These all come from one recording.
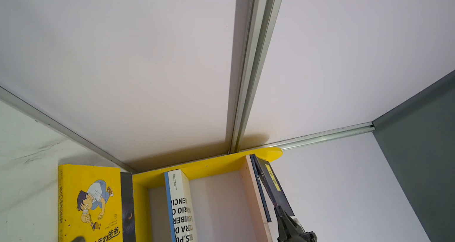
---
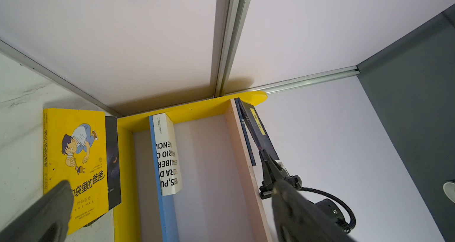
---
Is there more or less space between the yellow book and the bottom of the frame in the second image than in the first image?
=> more
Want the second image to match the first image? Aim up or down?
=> up
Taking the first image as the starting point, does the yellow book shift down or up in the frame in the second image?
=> up
